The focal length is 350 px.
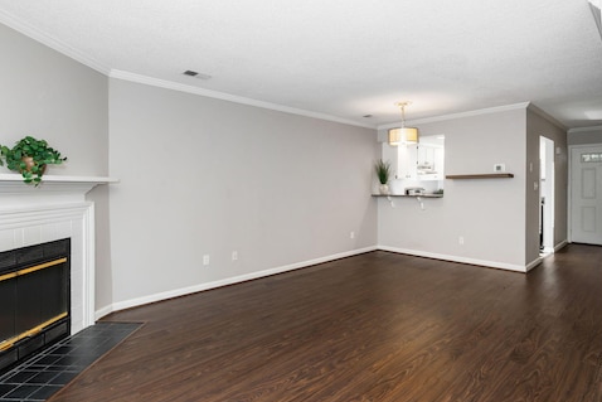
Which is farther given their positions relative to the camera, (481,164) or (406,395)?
(481,164)

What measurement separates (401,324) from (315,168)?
308cm

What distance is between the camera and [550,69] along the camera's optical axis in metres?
3.58

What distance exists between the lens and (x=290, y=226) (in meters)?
5.42

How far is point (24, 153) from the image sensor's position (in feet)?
8.46

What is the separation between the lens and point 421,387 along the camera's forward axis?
89.4 inches

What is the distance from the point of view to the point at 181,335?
3.14 metres

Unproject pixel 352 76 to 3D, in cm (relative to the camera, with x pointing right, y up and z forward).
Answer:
(56, 137, 384)

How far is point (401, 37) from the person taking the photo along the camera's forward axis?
2.85 meters

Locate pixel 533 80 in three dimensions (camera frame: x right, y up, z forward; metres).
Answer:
(2.65, 1.38, 3.93)

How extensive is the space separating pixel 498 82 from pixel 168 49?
11.7 feet

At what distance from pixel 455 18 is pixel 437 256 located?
175 inches

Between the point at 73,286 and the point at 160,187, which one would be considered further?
the point at 160,187

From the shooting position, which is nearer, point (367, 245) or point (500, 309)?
point (500, 309)

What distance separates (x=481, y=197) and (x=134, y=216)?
495cm

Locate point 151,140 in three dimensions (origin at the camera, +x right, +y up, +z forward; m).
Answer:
(-1.63, 0.67, 3.95)

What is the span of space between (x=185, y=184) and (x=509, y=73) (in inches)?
150

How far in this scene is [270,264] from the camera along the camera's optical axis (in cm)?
517

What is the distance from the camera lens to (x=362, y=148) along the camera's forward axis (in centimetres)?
668

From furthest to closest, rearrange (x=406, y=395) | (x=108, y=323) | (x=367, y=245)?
(x=367, y=245) → (x=108, y=323) → (x=406, y=395)

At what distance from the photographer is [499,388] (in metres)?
2.23

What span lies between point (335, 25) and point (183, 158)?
239 cm

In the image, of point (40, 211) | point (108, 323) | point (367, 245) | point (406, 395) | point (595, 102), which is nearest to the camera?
point (406, 395)
